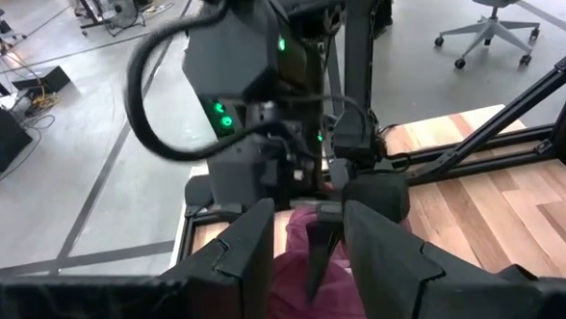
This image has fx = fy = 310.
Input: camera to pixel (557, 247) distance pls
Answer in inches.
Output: 18.4in
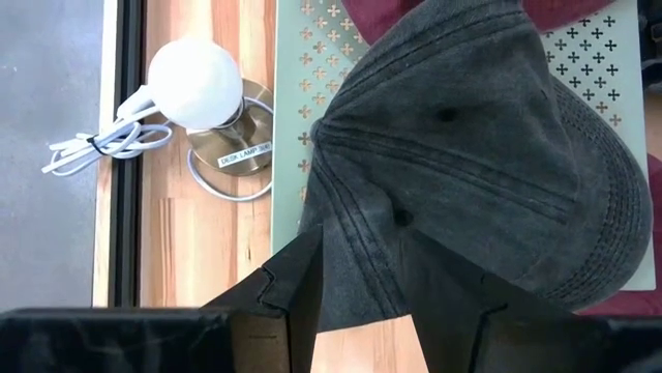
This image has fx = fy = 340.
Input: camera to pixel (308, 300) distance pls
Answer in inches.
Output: 3.0in
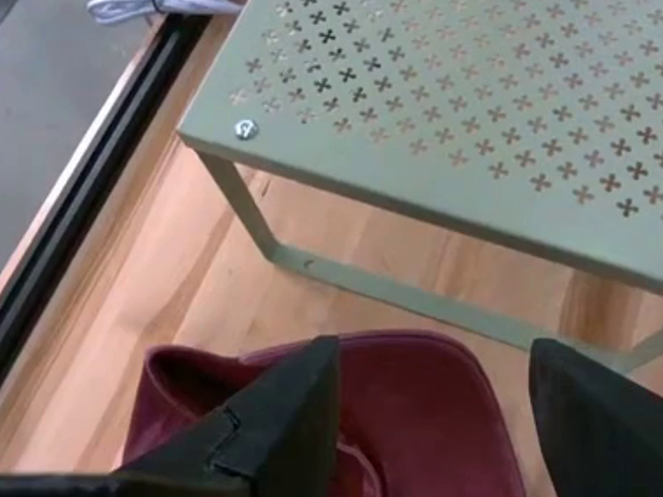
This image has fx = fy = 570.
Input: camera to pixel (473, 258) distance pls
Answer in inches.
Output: 14.0in
